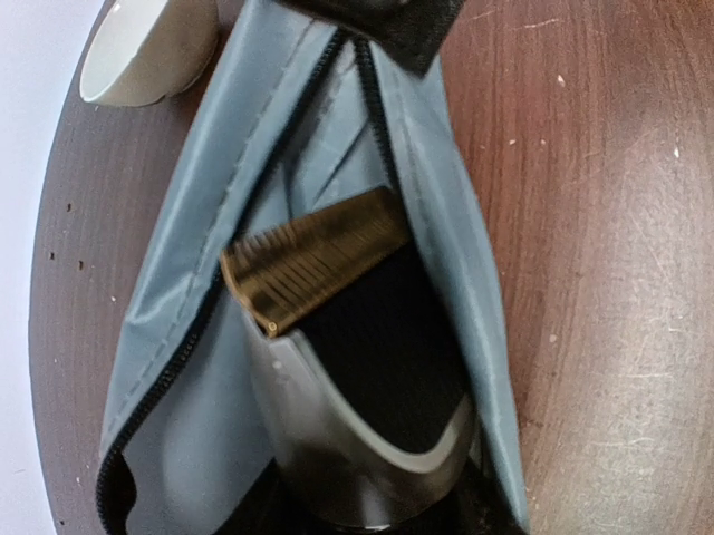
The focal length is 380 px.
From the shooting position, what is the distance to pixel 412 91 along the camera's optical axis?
60 millimetres

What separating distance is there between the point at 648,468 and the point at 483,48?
0.616 feet

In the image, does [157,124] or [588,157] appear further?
[157,124]

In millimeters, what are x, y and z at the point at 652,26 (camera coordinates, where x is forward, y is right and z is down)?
(106, 126, -112)

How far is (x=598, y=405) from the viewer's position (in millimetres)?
115

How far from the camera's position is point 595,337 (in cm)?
11.8

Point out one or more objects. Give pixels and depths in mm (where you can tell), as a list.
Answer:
- gold-toothed blade [318,259]
- open grey zip pouch [452,223]
- black clipper [368,412]: 52 mm

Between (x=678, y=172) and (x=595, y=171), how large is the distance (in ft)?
0.118

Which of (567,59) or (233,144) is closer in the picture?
(233,144)

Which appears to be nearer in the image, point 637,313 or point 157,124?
point 637,313

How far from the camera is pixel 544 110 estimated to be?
0.422 feet

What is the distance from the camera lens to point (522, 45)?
0.132 meters

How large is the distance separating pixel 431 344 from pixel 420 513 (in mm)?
35

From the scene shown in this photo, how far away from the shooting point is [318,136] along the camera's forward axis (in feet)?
0.215

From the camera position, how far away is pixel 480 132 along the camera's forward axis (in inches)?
5.51

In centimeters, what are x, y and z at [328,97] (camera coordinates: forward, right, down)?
(6.1, -0.7, -3.2)

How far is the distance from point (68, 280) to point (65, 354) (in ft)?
0.258

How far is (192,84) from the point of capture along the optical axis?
222 mm
